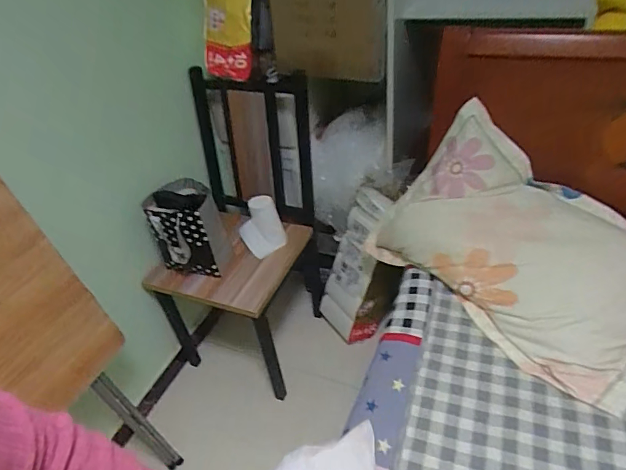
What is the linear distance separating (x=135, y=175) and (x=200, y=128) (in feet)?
0.904

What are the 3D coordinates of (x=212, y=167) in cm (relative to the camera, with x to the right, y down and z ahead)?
(-36.4, -24.6, 160.2)

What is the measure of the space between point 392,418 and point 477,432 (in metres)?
0.152

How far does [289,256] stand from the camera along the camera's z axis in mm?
1396

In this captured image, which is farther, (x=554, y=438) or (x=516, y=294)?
(x=516, y=294)

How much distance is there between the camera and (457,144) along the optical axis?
1080 mm

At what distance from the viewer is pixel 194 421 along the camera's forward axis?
67.60 inches

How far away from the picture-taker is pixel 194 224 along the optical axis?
3.900 feet

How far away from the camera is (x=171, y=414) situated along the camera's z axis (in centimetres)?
172.5

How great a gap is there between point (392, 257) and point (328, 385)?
633 mm

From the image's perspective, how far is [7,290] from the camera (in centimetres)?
90.8

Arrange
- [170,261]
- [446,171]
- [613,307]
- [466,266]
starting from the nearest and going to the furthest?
[613,307], [466,266], [446,171], [170,261]

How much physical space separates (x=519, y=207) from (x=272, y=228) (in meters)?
0.727

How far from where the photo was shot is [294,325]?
1830mm

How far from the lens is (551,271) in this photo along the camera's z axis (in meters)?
0.917

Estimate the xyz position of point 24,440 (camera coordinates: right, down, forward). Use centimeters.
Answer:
(-19.6, 14.0, 30.1)

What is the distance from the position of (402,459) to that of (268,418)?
3.195 ft

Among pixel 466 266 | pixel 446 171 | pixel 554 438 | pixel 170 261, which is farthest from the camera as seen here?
pixel 170 261

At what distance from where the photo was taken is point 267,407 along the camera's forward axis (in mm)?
1628

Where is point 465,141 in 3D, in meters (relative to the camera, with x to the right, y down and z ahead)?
(0.372, -0.228, 1.078)

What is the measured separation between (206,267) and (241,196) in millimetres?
363

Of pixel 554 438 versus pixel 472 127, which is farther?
pixel 472 127
